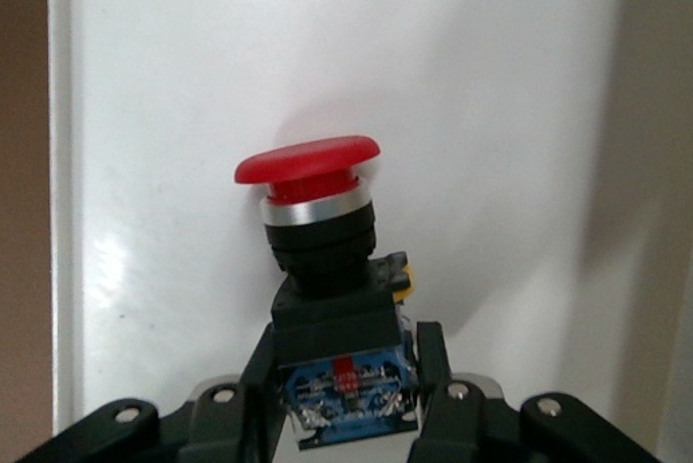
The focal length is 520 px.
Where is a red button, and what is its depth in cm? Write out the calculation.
Pixel: (307, 167)
Edge pixels: (256, 183), (377, 154)
Span in pixels = √((377 − 256)² + (183 − 154)²) = 124 px
Physical span ≈ 3.3 cm
Depth = focal length × physical span ÷ span in pixels = 520 × 3.3 ÷ 124 = 13.8 cm
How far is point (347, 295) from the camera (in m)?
0.130
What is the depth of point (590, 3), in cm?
16.1
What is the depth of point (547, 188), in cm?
17.1
